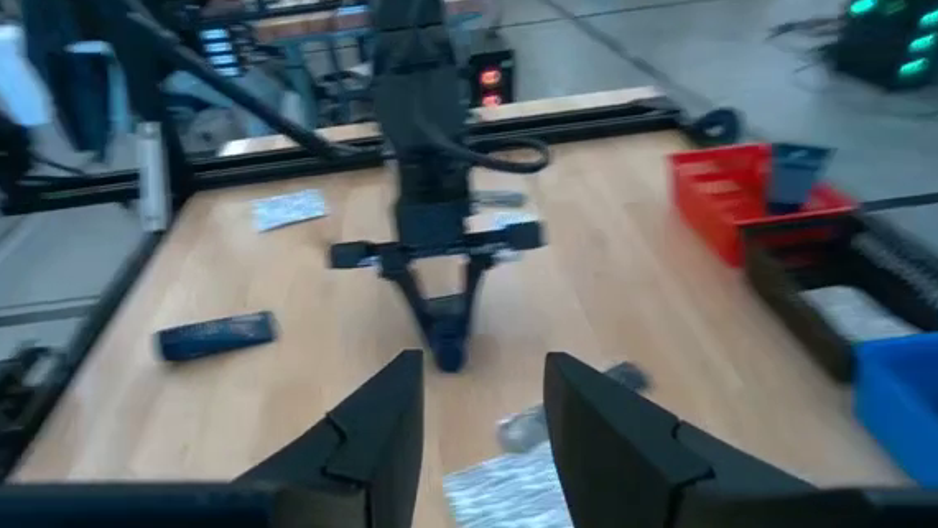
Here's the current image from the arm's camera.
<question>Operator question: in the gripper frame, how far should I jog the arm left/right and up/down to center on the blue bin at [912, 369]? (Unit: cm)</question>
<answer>right 30.4, down 12.2</answer>
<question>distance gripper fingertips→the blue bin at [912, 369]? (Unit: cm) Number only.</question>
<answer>39.2</answer>
